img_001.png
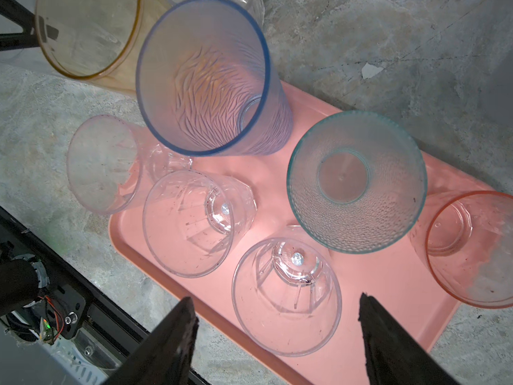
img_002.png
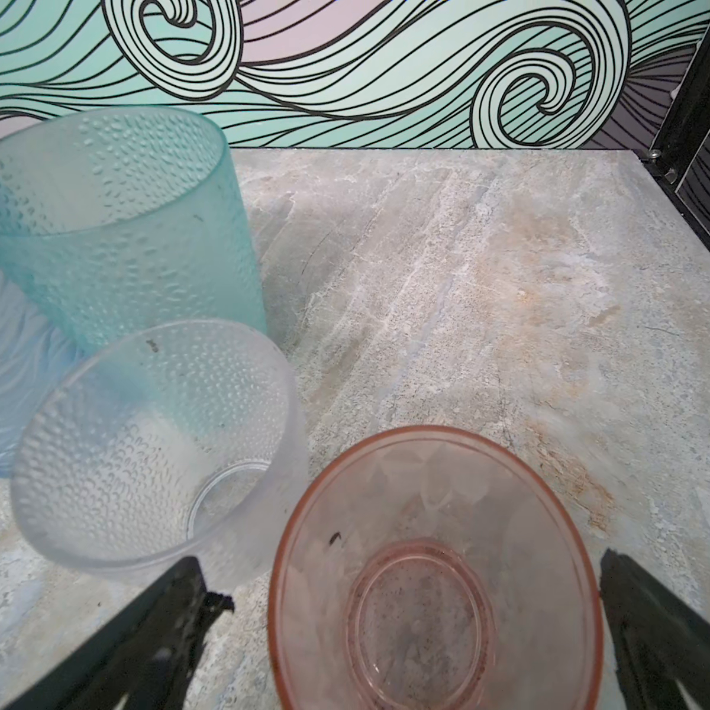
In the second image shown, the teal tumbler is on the left.
